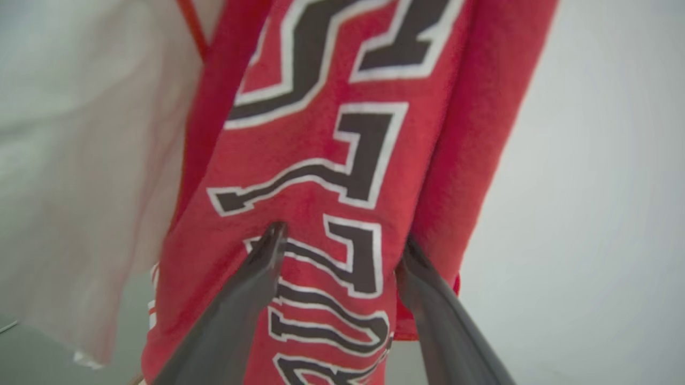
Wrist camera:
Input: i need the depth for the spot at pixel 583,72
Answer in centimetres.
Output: Maybe 26.8 cm.
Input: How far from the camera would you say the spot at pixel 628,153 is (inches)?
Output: It's roughly 14.3 in from the lens.
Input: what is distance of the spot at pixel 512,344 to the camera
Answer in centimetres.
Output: I'd estimate 56.2 cm.
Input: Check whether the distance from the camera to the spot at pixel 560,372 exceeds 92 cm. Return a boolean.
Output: False
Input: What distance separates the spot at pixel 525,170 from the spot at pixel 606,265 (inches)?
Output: 10.0 in
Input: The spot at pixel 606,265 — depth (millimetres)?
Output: Close to 409 mm.
